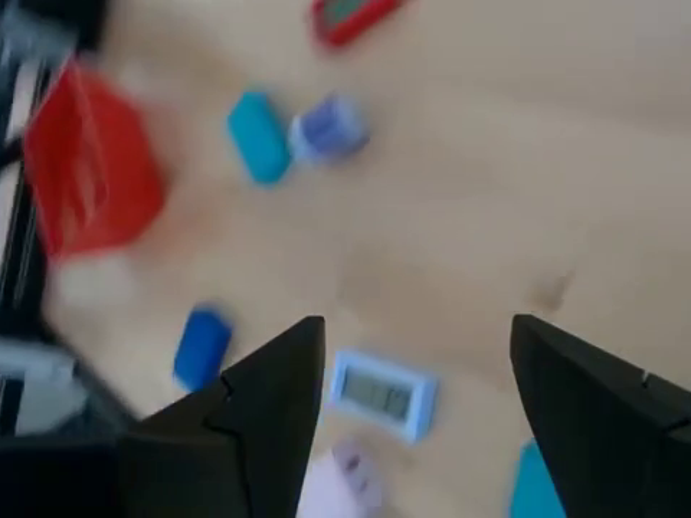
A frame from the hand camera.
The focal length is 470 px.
**Question:** Depth check: which is nearer the camera, the spot at (278,69) or the spot at (161,241)?
**Answer:** The spot at (278,69).

**Question:** Does the spot at (459,48) or the spot at (229,314) sit farther from the camera?
**Answer:** The spot at (229,314).

**Question:** Of the spot at (598,174) and the spot at (441,389), which lies nearer to the camera?
**Answer:** The spot at (598,174).

